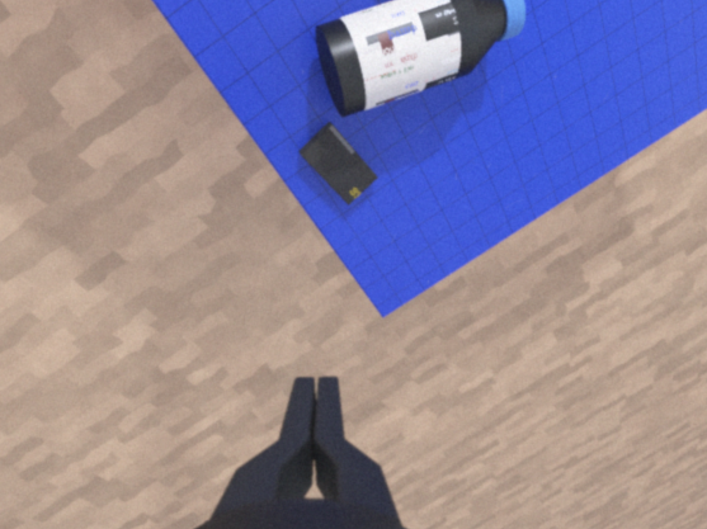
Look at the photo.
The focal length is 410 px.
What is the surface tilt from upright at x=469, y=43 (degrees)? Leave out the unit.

77

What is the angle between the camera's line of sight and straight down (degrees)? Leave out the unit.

31

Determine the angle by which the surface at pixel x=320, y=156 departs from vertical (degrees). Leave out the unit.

90

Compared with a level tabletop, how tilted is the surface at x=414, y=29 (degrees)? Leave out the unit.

23

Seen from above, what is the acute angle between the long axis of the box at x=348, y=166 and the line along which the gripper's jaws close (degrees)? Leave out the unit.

50

